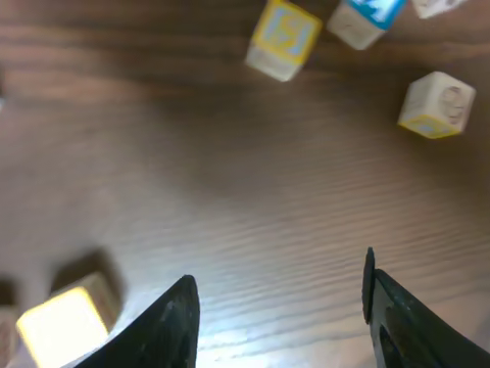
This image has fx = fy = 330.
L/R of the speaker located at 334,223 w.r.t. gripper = not in frame
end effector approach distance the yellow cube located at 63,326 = 0.041 m
